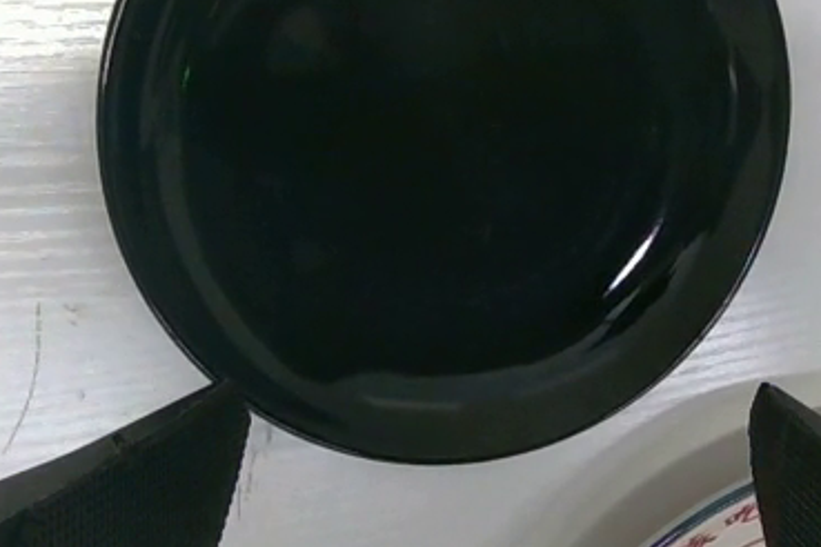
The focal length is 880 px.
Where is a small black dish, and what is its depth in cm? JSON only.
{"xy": [446, 92], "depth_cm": 18.7}
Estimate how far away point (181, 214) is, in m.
0.175
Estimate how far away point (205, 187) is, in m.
0.176
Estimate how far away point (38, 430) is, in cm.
19.7
